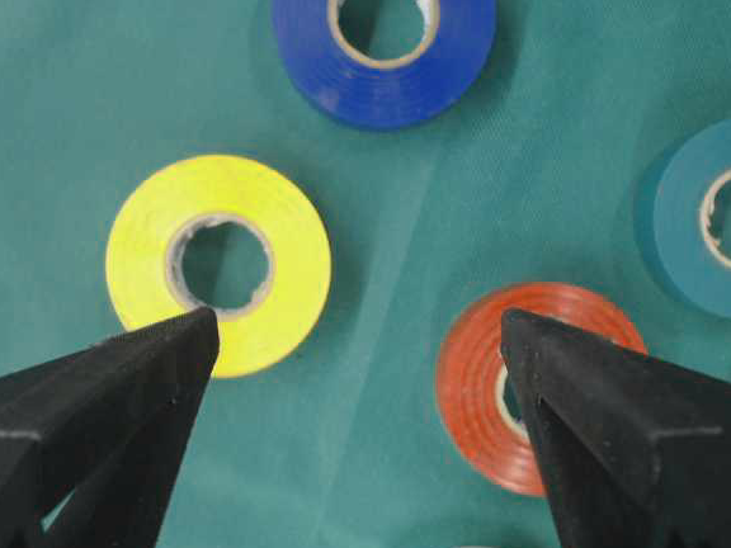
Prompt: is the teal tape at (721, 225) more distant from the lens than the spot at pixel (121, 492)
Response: yes

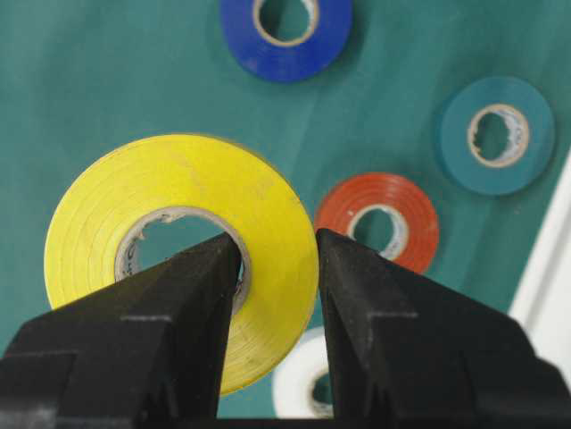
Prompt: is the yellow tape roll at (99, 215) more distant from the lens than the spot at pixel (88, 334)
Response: yes

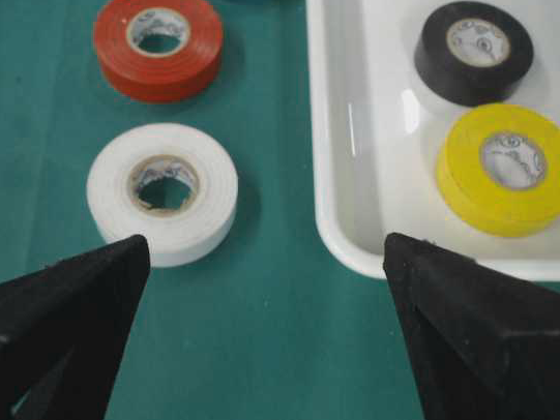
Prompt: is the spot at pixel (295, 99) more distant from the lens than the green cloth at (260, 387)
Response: yes

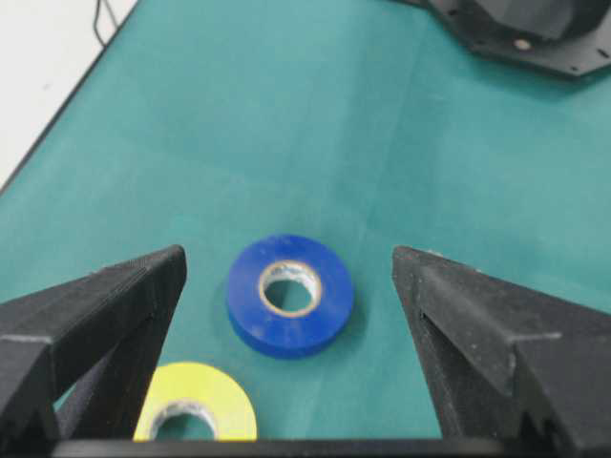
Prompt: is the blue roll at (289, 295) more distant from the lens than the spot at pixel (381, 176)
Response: no

